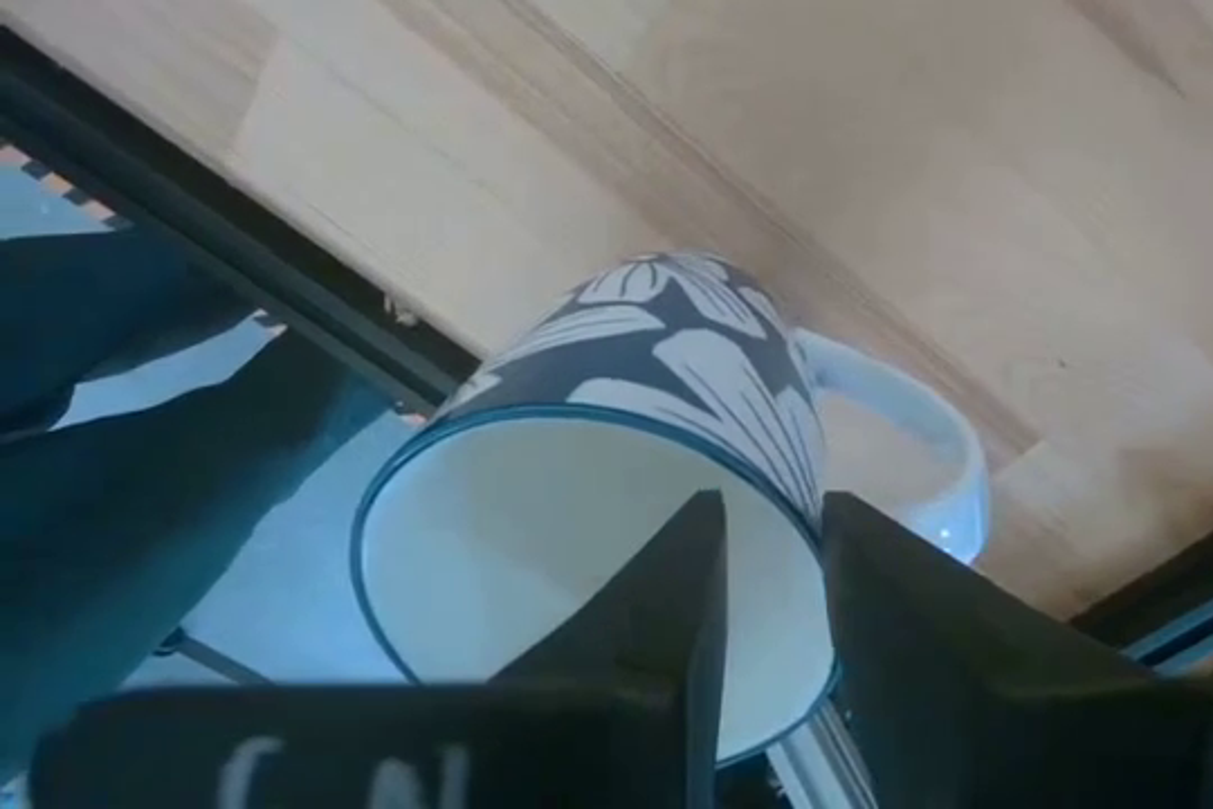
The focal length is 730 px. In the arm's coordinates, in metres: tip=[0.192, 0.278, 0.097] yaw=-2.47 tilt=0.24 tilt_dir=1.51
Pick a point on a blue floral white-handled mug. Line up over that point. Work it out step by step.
Blue floral white-handled mug: at (641, 405)
Spot straight below the gripper: (789, 507)
Error right in the picture ≈ -0.023 m
Error up in the picture ≈ 0.017 m
Picture right, in the arm's axes = (cos(yaw), sin(yaw)) = (cos(-2.47), sin(-2.47)) = (-0.783, -0.622)
Picture up, in the arm's axes = (-sin(yaw), cos(yaw)) = (0.622, -0.783)
Move = error right * picture right + error up * picture up = -0.023 * (-0.783, -0.622) + 0.017 * (0.622, -0.783) = (0.029, 0.001) m
Goal = tip + move = (0.192, 0.278) + (0.029, 0.001) = (0.221, 0.279) m
Length of the move = sqrt(0.029^2 + 0.001^2) = 0.029 m
Lined up before the move (within 0.02 m)? 0.029 >= 0.02, so no
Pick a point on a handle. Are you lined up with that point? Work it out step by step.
Handle: at (946, 520)
Spot straight below the gripper: (789, 507)
Error right in the picture ≈ 0.028 m
Error up in the picture ≈ -0.016 m
Picture right, in the arm's axes = (cos(yaw), sin(yaw)) = (cos(-2.47), sin(-2.47)) = (-0.783, -0.622)
Picture up, in the arm's axes = (-sin(yaw), cos(yaw)) = (0.622, -0.783)
Move = error right * picture right + error up * picture up = 0.028 * (-0.783, -0.622) + (-0.016) * (0.622, -0.783) = (-0.032, -0.005) m
Goal = tip + move = (0.192, 0.278) + (-0.032, -0.005) = (0.160, 0.273) m
Length of the move = sqrt((-0.032)^2 + (-0.005)^2) = 0.032 m
Lined up (within 0.02 m)? 0.032 >= 0.02, so no
